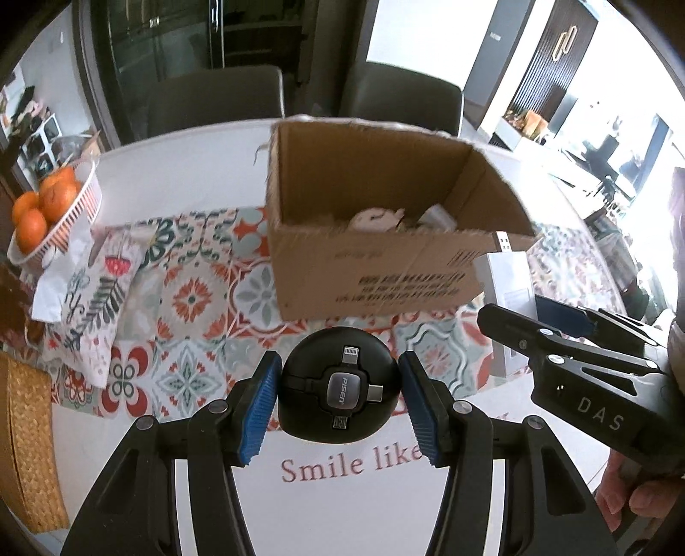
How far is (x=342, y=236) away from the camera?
15.8cm

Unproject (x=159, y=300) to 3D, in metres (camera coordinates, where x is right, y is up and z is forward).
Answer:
(-0.221, -0.012, 0.268)

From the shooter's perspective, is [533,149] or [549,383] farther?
[533,149]

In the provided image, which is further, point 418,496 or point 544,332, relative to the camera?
point 418,496

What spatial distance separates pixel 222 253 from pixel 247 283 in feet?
0.19

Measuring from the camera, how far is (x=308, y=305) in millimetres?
247

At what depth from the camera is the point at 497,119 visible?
192.9cm

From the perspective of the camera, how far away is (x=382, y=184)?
300mm

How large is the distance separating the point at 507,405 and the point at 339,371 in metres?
0.29

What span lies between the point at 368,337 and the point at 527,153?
9.251ft

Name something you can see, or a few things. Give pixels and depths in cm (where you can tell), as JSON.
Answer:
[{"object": "white tabletop", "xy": [180, 171], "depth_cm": 37.6}, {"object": "folded floral cloth", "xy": [92, 295]}, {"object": "open cardboard box", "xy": [377, 265], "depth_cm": 19.4}, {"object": "round black cable adapter", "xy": [341, 387]}]

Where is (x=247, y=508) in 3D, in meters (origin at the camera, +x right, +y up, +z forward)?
(-0.091, -0.217, 0.182)

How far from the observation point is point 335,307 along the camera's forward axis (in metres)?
0.26

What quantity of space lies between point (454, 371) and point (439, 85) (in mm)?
791

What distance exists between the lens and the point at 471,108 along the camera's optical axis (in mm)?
2460

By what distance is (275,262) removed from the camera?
0.577 ft

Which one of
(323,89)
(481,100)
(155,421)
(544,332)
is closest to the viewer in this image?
(155,421)

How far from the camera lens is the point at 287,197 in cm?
29.9
